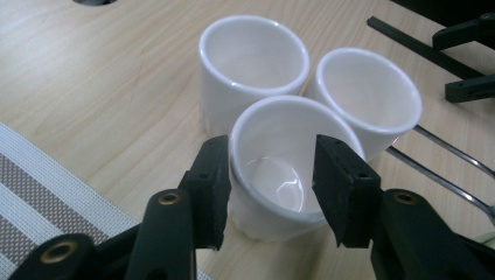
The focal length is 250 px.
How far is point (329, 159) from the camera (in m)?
0.084
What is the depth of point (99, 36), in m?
0.219
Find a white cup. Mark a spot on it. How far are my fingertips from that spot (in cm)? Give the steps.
Where the fingertips would meet: pixel (269, 156), depth ~ 11.4 cm
White cup: pixel (253, 53), depth ~ 16.9 cm
Ahead = object depth - fingertip depth = 16.9 - 11.4 = 5.5 cm
Right of the fingertips ~ -0.6 cm
Down from the fingertips ~ -6.6 cm
Distance = sqrt(ahead**2 + right**2 + down**2) = sqrt(5.5**2 + (-0.6)**2 + (-6.6)**2) = 8.6 cm
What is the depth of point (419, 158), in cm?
21.4
